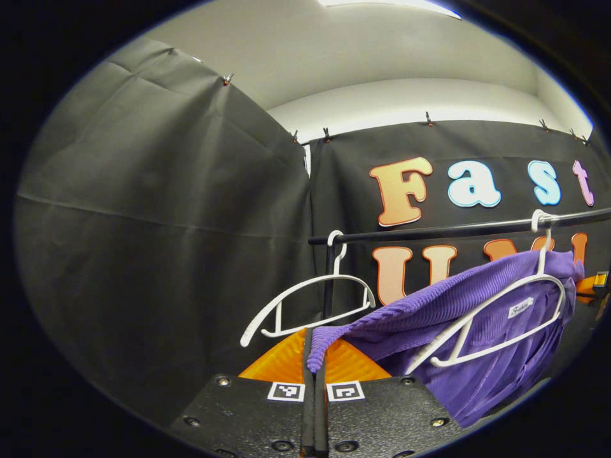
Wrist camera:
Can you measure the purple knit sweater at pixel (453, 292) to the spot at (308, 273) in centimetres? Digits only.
76.6
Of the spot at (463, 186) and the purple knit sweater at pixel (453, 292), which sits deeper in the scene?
spot at (463, 186)
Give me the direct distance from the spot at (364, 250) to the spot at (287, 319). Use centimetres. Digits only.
43.2
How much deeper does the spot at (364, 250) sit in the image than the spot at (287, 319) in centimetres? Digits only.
16.2
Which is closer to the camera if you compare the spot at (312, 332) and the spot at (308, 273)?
spot at (312, 332)
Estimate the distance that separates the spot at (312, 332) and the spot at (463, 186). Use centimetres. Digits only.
82.6
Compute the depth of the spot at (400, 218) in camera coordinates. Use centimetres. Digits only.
73.4
